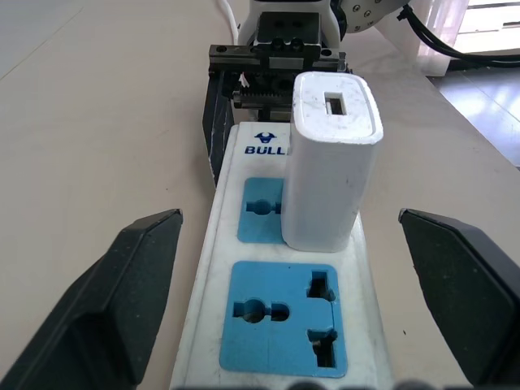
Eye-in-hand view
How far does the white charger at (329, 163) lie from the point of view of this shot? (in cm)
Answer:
Around 8.5 centimetres
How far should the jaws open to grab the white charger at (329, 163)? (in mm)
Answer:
Around 23 millimetres
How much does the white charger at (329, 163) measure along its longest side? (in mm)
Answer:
Around 60 millimetres
